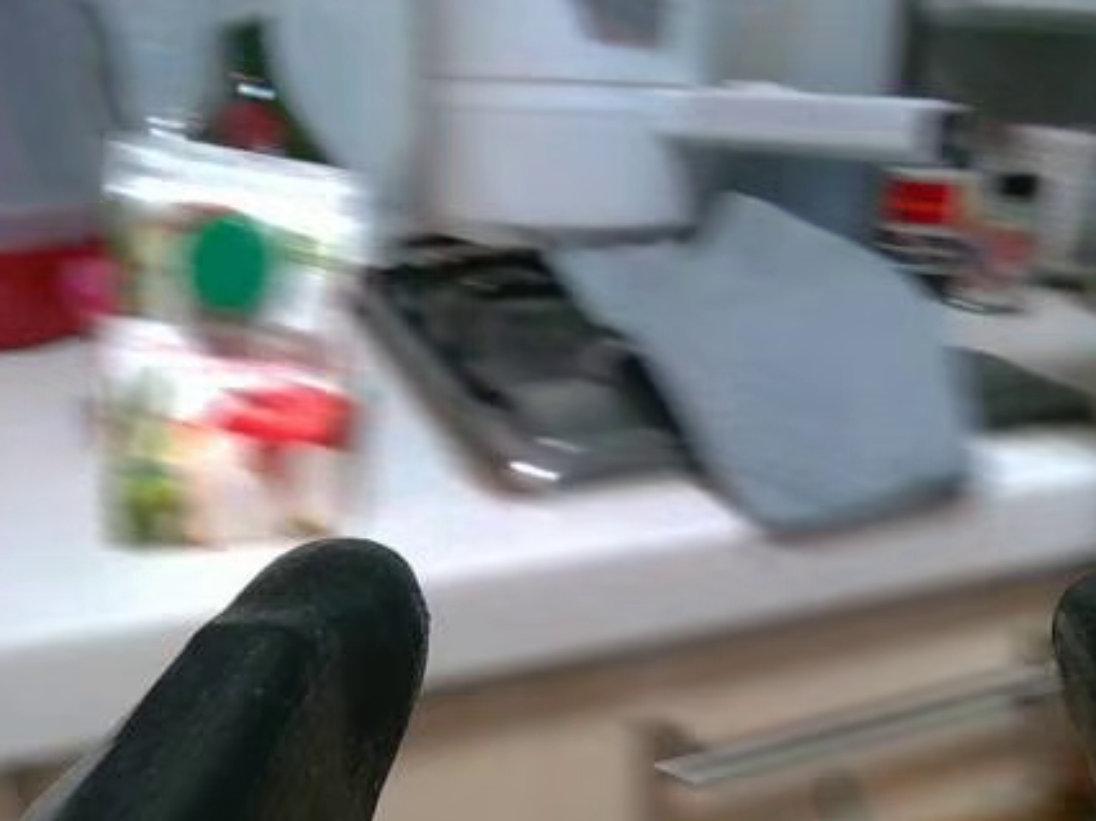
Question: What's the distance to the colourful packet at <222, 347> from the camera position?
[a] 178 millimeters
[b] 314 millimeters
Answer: [b]

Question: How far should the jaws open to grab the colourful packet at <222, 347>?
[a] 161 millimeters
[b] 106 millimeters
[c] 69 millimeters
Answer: [c]

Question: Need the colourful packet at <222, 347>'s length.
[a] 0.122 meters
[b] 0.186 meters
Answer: [a]

